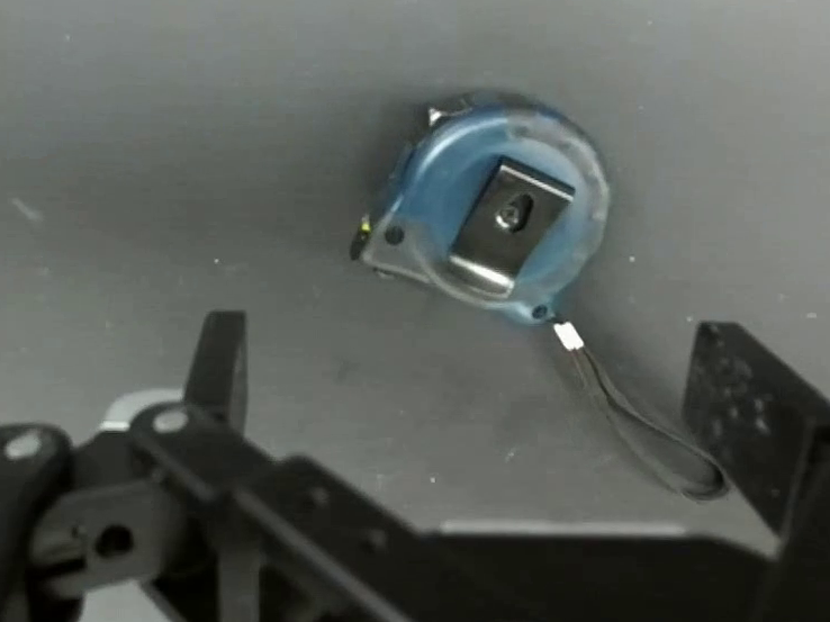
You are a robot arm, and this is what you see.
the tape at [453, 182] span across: 6.1 centimetres
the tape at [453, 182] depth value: 22.4 centimetres
